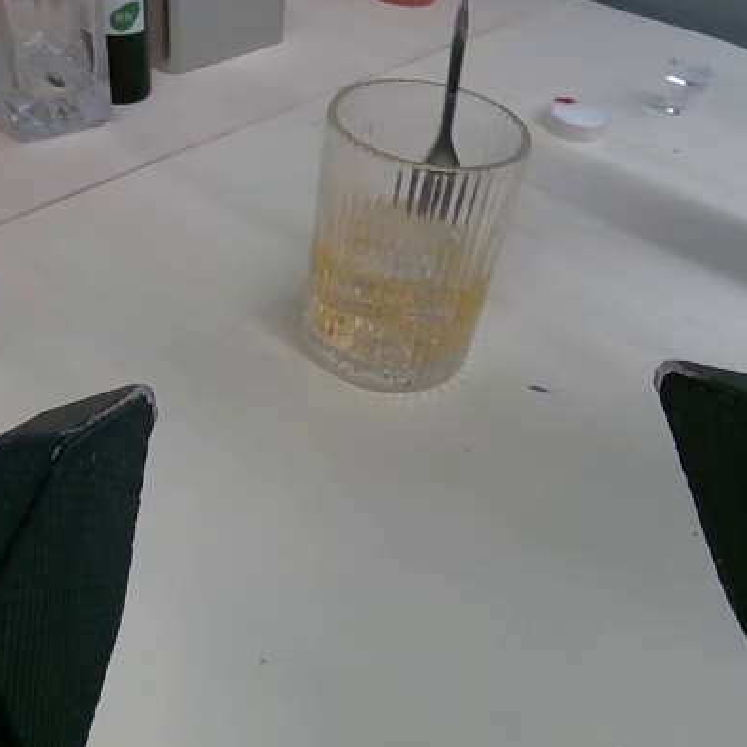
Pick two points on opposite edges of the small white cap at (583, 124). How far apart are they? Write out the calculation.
True size ~ 3.7 cm
Edges: (549, 109), (602, 133)
Apparent size = sqrt((602 - 549)**2 + (133 - 109)**2) = 58 px
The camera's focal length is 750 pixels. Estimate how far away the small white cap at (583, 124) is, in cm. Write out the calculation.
Distance from the camera = focal length * true size / apparent size = 750 * 3.7 / 58 = 47.8 cm
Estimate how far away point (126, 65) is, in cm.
42.6
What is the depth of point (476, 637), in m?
0.210
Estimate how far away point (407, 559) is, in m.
0.229
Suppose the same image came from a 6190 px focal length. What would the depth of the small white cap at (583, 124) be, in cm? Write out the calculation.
Distance from the camera = focal length * true size / apparent size = 6190 * 3.7 / 58 = 394.9 cm
